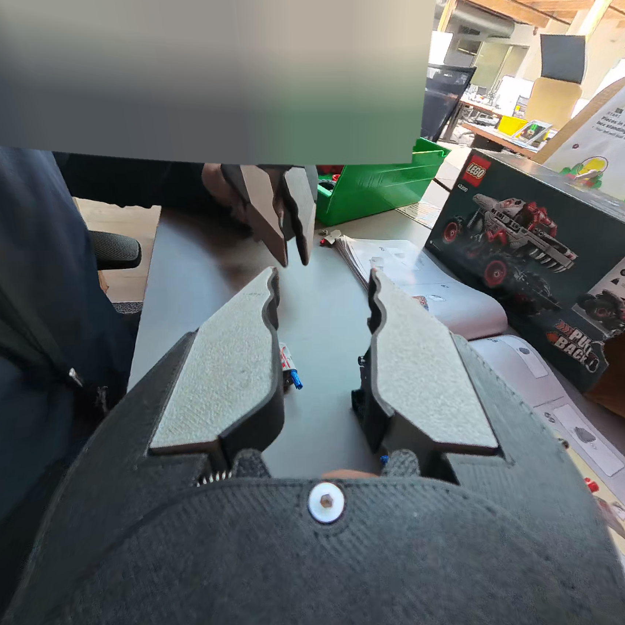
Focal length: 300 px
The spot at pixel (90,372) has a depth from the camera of 25.4 centimetres.
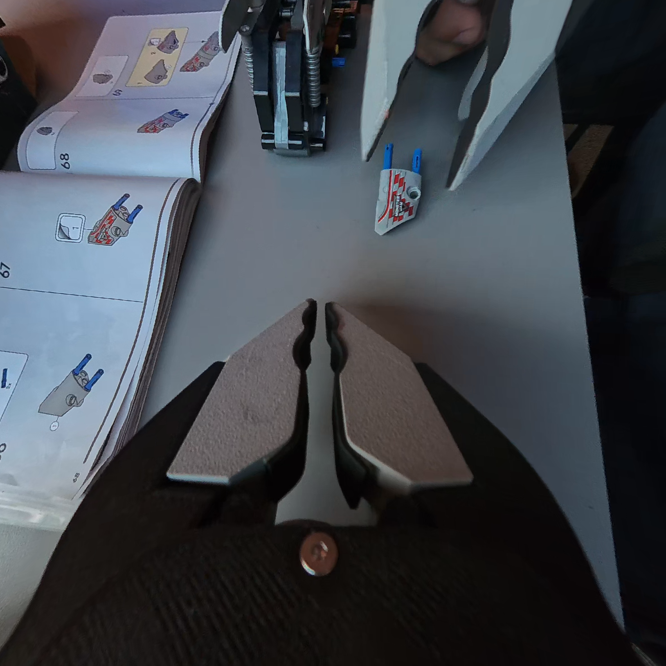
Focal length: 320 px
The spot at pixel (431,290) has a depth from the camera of 17.4 centimetres.
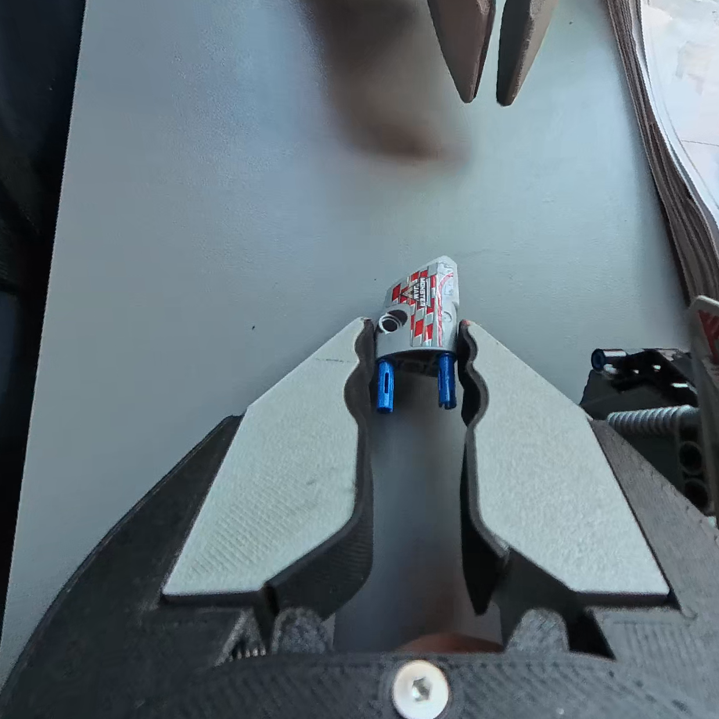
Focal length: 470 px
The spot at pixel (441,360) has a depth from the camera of 13.2 centimetres.
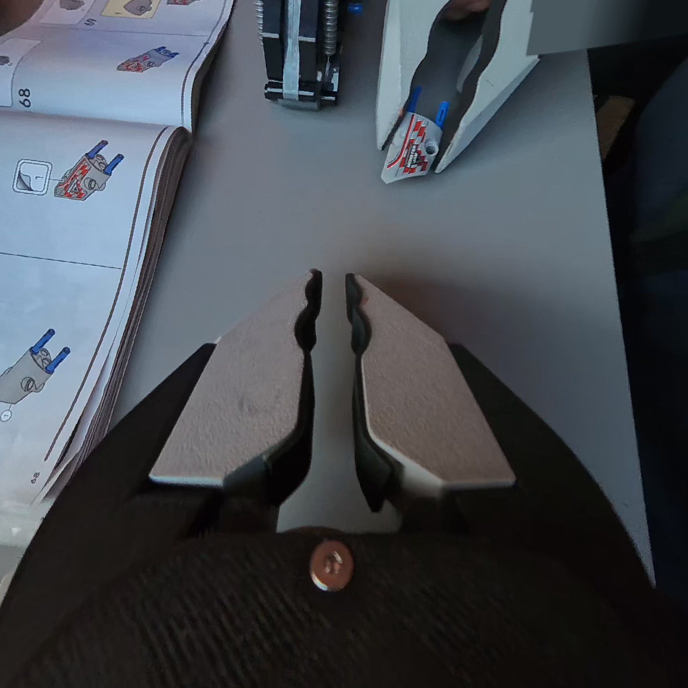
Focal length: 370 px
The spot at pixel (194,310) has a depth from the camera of 16.7 centimetres.
